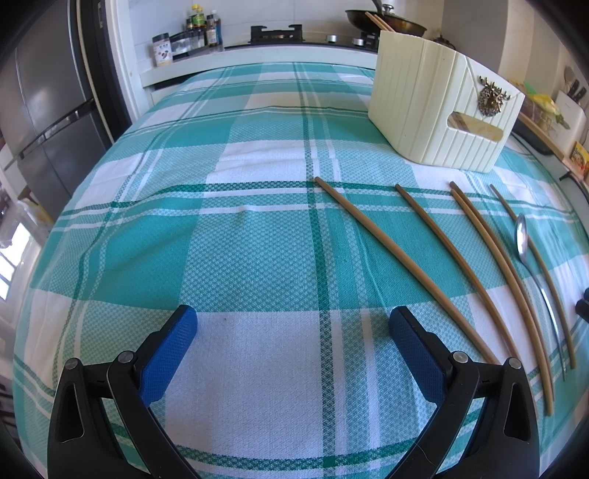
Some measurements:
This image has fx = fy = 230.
point 450,307 depth (from camera)	0.11 metres
point 382,345 distance to camera	0.10 metres
depth order point 417,374 vs point 163,255 - farther	point 163,255
greater camera distance (point 268,373, point 217,208)	point 217,208
depth of point 117,171	0.19 metres
point 217,208 distance from point 382,345	0.14 metres
